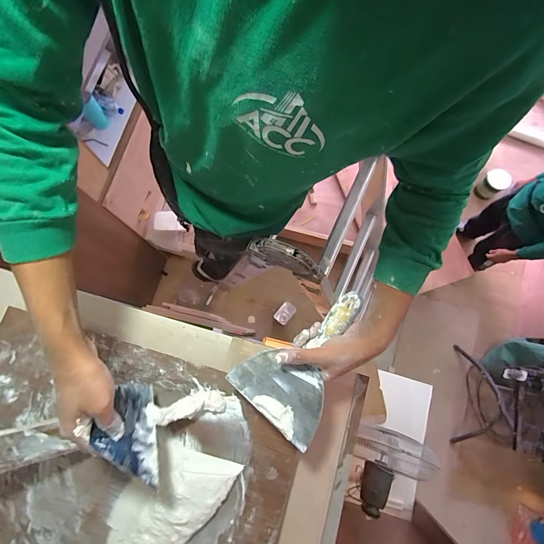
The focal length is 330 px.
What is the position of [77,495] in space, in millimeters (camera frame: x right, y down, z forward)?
(-291, 334, 501)

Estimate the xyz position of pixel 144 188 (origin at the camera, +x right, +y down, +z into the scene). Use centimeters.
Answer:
(-76.6, -50.3, 201.7)

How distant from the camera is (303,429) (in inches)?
17.92

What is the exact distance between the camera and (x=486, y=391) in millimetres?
2083

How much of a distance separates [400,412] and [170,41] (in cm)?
188.3

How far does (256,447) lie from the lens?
0.518 m

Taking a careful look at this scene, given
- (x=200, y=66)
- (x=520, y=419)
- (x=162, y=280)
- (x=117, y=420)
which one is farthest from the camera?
(x=162, y=280)

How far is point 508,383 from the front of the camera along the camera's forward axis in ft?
6.130

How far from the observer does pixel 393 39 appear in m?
0.194

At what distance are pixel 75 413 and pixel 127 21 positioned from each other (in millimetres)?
372

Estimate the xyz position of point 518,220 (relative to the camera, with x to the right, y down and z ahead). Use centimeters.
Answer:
(118.6, -24.9, 161.5)

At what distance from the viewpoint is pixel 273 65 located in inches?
9.11

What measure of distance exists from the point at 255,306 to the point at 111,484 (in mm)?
2012

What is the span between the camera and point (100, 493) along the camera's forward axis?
502 mm

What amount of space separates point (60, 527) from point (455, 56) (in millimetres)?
714

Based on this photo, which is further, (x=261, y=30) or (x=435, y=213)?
(x=435, y=213)

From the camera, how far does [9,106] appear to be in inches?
12.01

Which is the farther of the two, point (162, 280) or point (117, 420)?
point (162, 280)

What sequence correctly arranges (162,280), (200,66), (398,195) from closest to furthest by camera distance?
1. (200,66)
2. (398,195)
3. (162,280)

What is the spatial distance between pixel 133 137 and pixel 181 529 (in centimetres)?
184.9

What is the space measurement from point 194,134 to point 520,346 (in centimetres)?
227.9

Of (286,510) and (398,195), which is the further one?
(286,510)

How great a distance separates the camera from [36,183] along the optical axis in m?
0.329
